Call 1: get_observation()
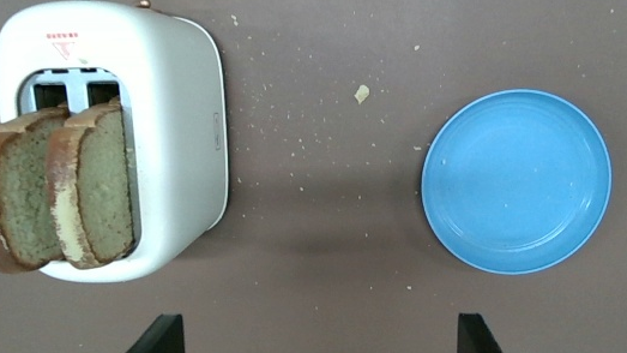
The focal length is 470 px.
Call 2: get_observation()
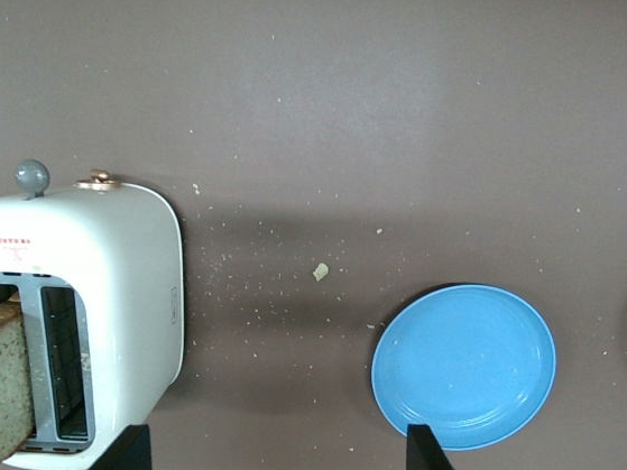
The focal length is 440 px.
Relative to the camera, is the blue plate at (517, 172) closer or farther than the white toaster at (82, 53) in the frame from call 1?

Farther.

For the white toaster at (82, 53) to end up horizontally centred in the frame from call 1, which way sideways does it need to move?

Right.

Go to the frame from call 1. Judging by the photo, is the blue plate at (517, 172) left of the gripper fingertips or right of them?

Right.

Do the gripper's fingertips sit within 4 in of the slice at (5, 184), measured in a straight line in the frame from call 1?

No.

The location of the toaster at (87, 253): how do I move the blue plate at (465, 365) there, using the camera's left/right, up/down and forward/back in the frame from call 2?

13.0 in left, then 4.7 in up, then 7.1 in back.

